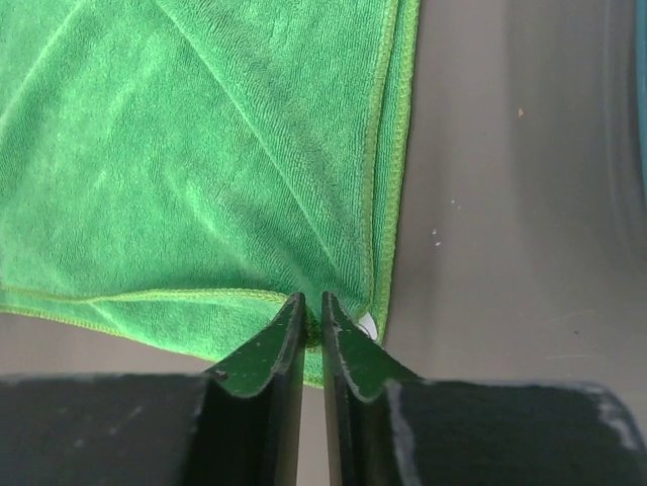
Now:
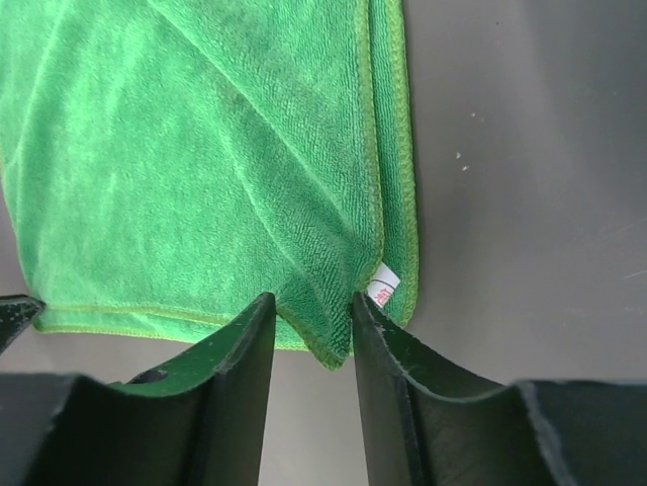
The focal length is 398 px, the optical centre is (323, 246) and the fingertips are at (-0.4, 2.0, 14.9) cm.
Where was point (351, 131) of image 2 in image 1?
[351, 192]
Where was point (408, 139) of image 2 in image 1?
[396, 208]
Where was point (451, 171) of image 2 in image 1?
[426, 245]
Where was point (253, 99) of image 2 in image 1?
[267, 145]
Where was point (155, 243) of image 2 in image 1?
[136, 246]
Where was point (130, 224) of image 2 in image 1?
[112, 222]
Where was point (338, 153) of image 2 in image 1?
[339, 210]
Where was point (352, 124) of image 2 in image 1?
[353, 186]
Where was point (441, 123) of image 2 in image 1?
[425, 201]
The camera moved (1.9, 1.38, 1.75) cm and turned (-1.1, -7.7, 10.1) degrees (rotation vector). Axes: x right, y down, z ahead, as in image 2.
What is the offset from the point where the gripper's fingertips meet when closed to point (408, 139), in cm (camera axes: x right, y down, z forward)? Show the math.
Same point in image 1: (396, 208)
Lens distortion: small
Without the rotation = (396, 208) rotated by (1.1, 7.7, -10.1) degrees = (444, 181)
Disparity in y = 181 - 139 = 42 px
Pixels from centre = 181 - 246 = -65 px
Depth = (focal length × move down - pixels from centre × move ahead) / disparity = (398 × 1.38 - (-65) × 1.75) / 42 = (549.24 - (-113.75)) / 42 = 662.99 / 42 = 15.8 cm
Right of the camera = (x - centre x) × depth / focal length = (408 - 323) × 15.8 / 398 = 3.4 cm
Down from the camera = (y - centre y) × depth / focal length = (139 - 246) × 15.8 / 398 = -4.2 cm
Offset = (right, down, depth) - fingertips = (3.4, -4.2, 15.8) - (-0.4, 2.0, 14.9) = (3.8, -6.2, 0.9) cm
Would the fingertips close on that exact spot? no
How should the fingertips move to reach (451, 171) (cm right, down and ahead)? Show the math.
Same point in image 1: (426, 245)
Lens distortion: small
Without the rotation = (426, 245) rotated by (1.1, 7.7, -10.1) degrees = (483, 213)
Disparity in y = 213 - 171 = 42 px
Pixels from centre = 213 - 246 = -33 px
Depth = (focal length × move down - pixels from centre × move ahead) / disparity = (398 × 1.38 - (-33) × 1.75) / 42 = (549.24 - (-57.75)) / 42 = 606.99 / 42 = 14.5 cm
Right of the camera = (x - centre x) × depth / focal length = (451 - 323) × 14.5 / 398 = 4.7 cm
Down from the camera = (y - centre y) × depth / focal length = (171 - 246) × 14.5 / 398 = -2.7 cm
Offset = (right, down, depth) - fingertips = (4.7, -2.7, 14.5) - (-0.4, 2.0, 14.9) = (5.1, -4.7, -0.4) cm
Would the fingertips close on that exact spot? no
